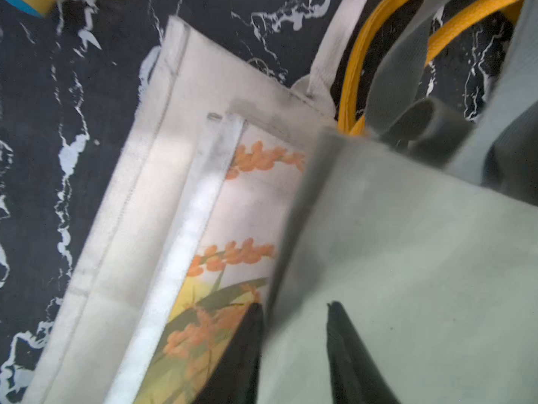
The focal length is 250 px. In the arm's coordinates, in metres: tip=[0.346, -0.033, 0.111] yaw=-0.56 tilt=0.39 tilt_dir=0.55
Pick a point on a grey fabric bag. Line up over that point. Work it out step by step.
Grey fabric bag: at (482, 289)
Where the gripper would land: (274, 228)
Error right in the picture: about 0.112 m
Error up in the picture: about -0.018 m
Picture right, in the arm's axes = (cos(yaw), sin(yaw)) = (cos(-0.56), sin(-0.56)) = (0.847, -0.531)
Picture up, in the arm's axes = (-sin(yaw), cos(yaw)) = (0.531, 0.847)
Move = error right * picture right + error up * picture up = 0.112 * (0.847, -0.531) + (-0.018) * (0.531, 0.847) = (0.085, -0.075) m
New position = tip + move = (0.346, -0.033) + (0.085, -0.075) = (0.431, -0.108) m
Length of the move = sqrt(0.085^2 + (-0.075)^2) = 0.113 m
Lined up to begin with (within 0.02 m)? 0.113 >= 0.02, so no
